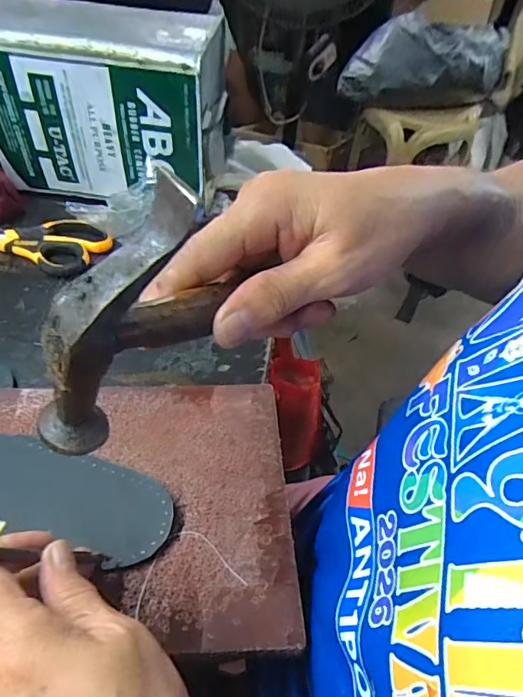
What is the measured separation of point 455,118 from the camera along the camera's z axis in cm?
151.4

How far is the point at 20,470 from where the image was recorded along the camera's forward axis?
29.2cm

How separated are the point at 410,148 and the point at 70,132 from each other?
3.946 ft

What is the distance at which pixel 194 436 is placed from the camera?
1.062 feet

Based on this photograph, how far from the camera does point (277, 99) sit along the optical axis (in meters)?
1.784

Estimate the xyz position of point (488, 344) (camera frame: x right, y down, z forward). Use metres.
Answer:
(0.094, 0.000, 0.215)

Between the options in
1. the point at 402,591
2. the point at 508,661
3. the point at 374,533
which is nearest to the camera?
the point at 508,661

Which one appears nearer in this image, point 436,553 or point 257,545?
point 436,553

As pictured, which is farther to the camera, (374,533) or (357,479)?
(357,479)

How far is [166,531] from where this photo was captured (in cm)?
26.6

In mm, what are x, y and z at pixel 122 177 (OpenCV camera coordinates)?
(-148, -175, 555)

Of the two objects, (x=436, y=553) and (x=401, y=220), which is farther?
(x=401, y=220)

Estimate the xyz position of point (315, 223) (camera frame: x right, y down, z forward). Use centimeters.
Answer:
(2.2, -5.0, 22.2)

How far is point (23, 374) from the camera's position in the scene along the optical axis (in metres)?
0.403

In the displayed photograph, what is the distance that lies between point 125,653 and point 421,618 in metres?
0.109

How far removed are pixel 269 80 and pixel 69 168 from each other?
138.6 centimetres

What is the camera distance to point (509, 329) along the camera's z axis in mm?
211

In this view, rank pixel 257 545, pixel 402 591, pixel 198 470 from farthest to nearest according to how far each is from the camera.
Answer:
pixel 198 470, pixel 257 545, pixel 402 591

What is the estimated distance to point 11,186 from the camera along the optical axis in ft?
1.858

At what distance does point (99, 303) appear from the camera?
0.554ft

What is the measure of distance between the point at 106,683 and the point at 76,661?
14mm

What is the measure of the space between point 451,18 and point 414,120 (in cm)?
25.8

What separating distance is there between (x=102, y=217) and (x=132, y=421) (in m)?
0.240
